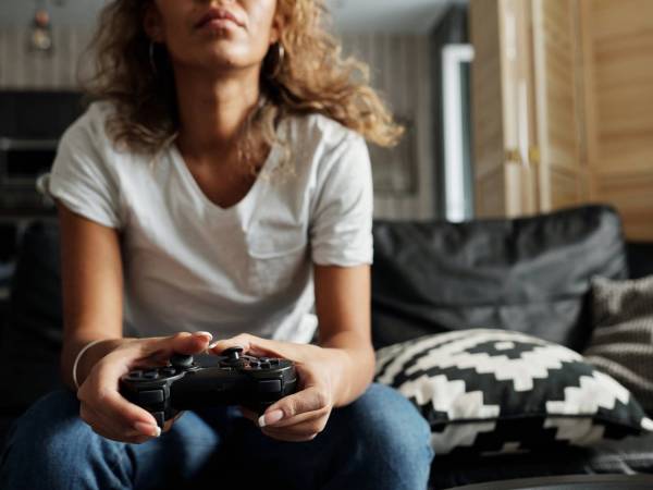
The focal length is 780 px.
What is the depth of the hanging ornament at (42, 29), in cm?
442.6
